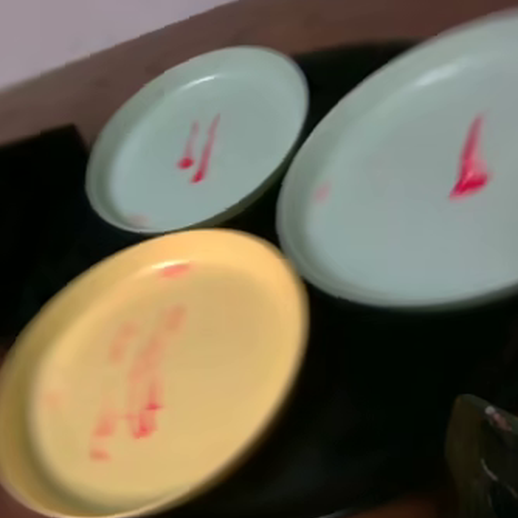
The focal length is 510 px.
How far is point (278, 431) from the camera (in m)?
0.235
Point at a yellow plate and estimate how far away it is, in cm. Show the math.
Position in the image: (143, 386)
Edges: (23, 501), (275, 250)
Apparent size = √((275 − 23)² + (501 − 250)²) = 356 px
Physical size ≈ 18.2 cm
Distance from the camera = focal length × physical size ÷ apparent size = 510 × 18.2 ÷ 356 = 26.1 cm
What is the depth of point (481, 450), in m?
0.084
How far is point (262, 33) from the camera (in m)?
0.512
